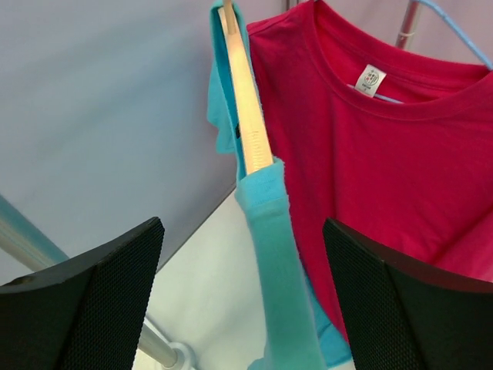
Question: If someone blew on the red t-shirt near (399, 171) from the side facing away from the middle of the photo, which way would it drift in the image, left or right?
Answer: left

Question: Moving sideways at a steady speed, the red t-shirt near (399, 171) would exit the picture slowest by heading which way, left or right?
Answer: left

